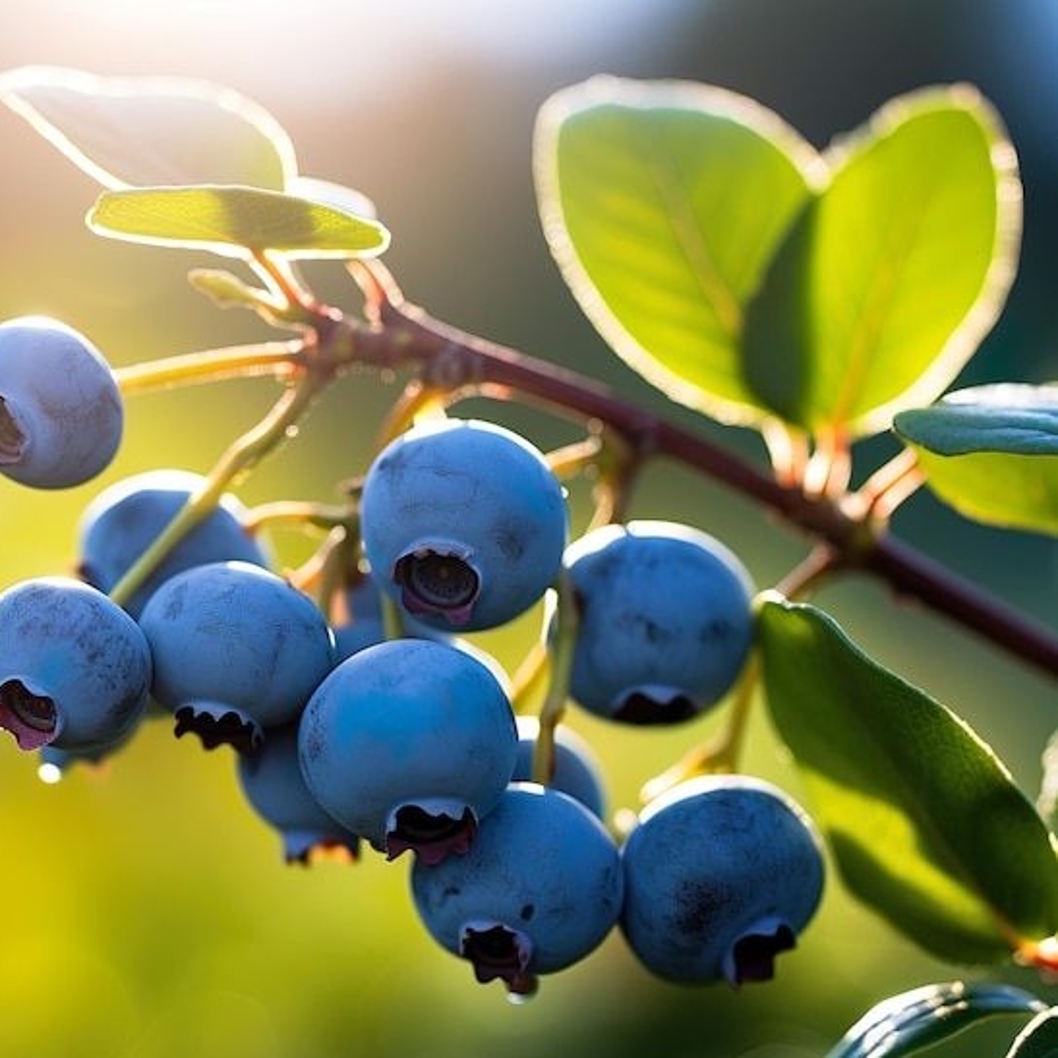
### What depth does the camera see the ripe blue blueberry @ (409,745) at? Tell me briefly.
Close to 0.16 m.

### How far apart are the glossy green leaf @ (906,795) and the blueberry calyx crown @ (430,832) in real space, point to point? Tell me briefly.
Roughly 0.04 m in a straight line.

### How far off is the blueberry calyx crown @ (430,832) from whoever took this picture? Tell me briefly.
About 0.16 m from the camera.

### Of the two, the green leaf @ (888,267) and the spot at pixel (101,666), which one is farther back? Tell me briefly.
The green leaf @ (888,267), I'd say.

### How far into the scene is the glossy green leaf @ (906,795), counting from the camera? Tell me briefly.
Approximately 0.18 m.

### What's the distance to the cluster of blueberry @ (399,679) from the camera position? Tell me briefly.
About 0.16 m from the camera.

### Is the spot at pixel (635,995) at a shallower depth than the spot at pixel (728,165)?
no

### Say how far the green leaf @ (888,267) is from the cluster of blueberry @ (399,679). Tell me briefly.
roughly 0.07 m

